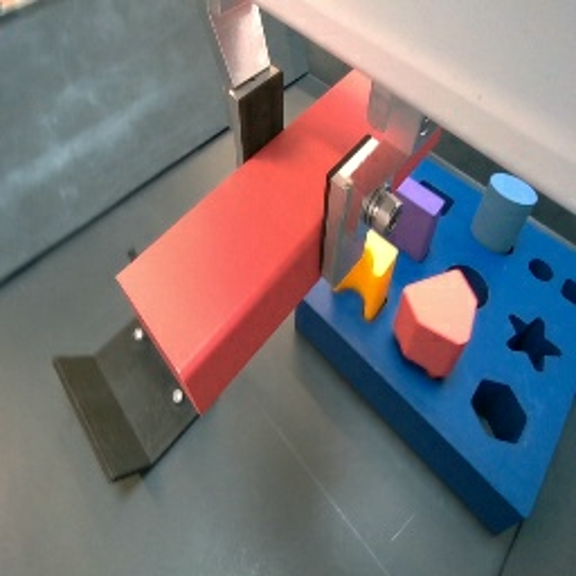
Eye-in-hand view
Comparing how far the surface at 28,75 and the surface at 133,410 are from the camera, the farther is the surface at 28,75.
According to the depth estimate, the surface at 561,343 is 31.5cm from the camera.
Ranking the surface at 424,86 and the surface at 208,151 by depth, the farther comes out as the surface at 208,151.
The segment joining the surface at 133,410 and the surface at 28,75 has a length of 35.6cm.
